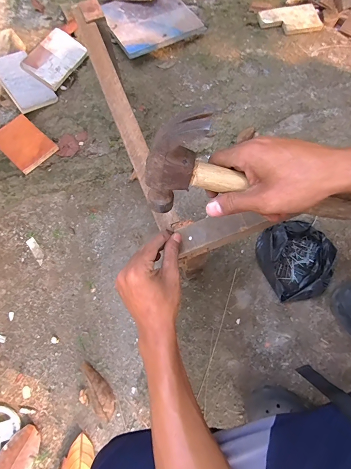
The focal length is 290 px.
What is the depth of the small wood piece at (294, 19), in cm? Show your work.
Edges: (259, 24), (319, 16)
Real size ≈ 18.7 cm
Apparent size = sqrt((319 - 259)^2 + (24 - 16)^2) = 61 px
Depth = focal length * real size / apparent size = 290 * 18.7 / 61 = 88.9 cm
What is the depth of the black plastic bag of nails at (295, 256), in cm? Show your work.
Edges: (255, 253), (336, 253)
Real size ≈ 18.7 cm
Apparent size = 336 - 255 = 81 px
Depth = focal length * real size / apparent size = 290 * 18.7 / 81 = 67.0 cm
